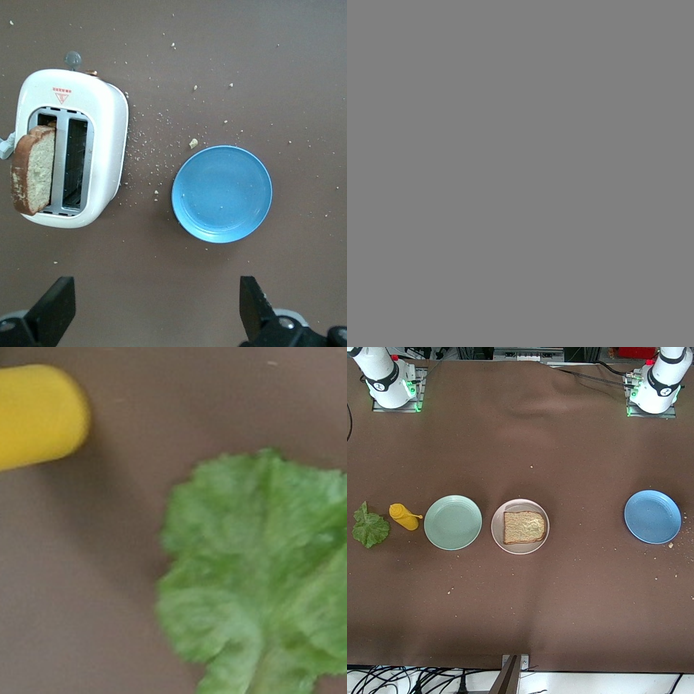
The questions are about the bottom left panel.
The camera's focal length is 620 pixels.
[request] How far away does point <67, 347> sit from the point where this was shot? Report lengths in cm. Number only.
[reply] 32.4
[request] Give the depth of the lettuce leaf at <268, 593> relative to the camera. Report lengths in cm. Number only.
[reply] 29.8
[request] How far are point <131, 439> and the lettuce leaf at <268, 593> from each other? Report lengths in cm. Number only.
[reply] 10.3
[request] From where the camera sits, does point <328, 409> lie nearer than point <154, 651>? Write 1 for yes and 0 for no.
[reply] 1
